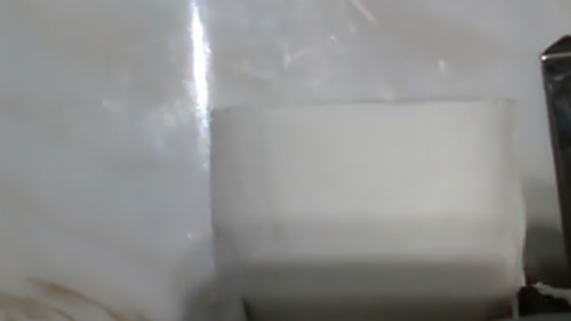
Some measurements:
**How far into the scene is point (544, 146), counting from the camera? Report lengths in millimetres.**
286 mm

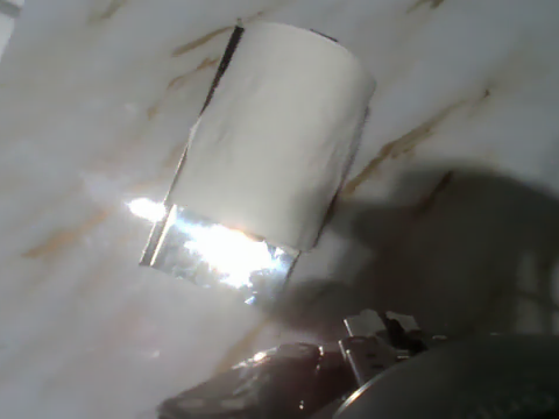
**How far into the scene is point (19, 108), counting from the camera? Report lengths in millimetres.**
367 mm

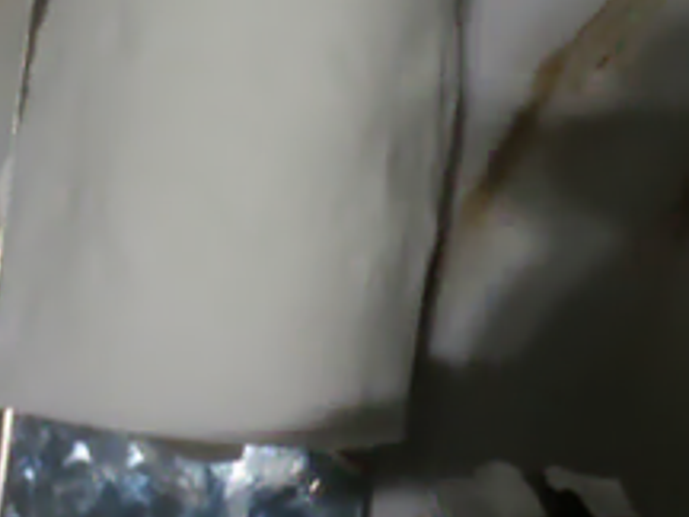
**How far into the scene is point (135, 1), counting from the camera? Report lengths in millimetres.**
267 mm

